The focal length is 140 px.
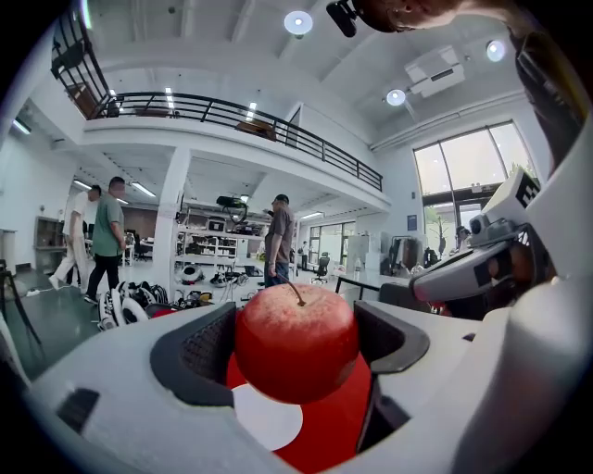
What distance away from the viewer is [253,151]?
2035 mm

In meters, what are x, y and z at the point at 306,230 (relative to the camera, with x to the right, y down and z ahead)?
(0.437, -0.214, 6.401)

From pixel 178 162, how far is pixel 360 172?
424.4 cm

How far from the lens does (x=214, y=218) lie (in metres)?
2.004

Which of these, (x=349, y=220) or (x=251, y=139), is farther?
(x=349, y=220)

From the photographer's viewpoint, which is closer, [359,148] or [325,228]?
[359,148]

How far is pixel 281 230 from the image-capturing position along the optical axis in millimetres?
1392

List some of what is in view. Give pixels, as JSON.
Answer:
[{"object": "white plate", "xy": [265, 417]}, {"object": "red apple", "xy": [297, 343]}]

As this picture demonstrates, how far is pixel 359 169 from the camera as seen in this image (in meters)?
3.678

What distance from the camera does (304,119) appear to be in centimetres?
301.5

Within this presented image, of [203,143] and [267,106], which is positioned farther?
[267,106]

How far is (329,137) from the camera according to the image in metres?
3.361

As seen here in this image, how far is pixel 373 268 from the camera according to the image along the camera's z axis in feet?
12.611

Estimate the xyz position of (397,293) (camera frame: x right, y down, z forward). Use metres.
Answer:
(0.736, 0.423, 0.856)

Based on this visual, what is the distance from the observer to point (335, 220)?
5820mm

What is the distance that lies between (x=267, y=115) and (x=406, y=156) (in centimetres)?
441.9

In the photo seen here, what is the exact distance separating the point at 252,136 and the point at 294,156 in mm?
793

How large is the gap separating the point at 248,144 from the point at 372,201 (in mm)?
3303
